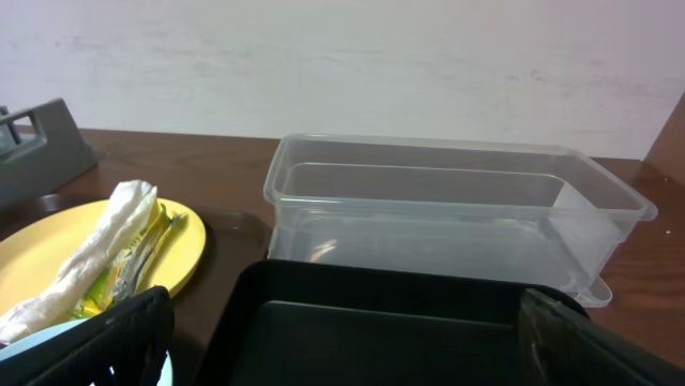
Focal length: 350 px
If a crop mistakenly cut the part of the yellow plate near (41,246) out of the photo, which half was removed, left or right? left
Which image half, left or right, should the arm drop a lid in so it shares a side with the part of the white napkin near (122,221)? left
